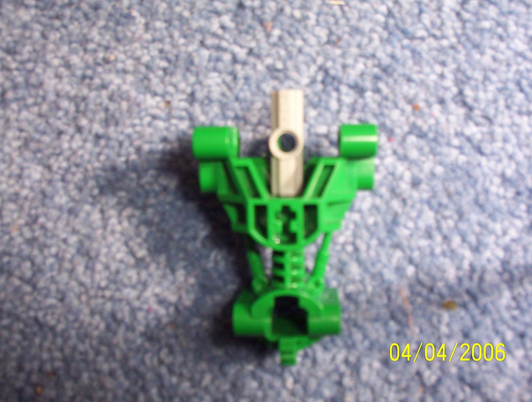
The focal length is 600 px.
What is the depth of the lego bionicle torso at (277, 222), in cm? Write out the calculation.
Endpoints: (285, 89), (285, 365)
True span: about 6.4 cm
Apparent span = 365 - 89 = 276 px
Distance = focal length * true span / apparent span = 600 * 6.4 / 276 = 13.9 cm
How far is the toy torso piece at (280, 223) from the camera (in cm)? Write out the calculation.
Endpoints: (285, 90), (285, 364)
True span: about 6.3 cm
Apparent span = 364 - 90 = 274 px
Distance = focal length * true span / apparent span = 600 * 6.3 / 274 = 13.8 cm
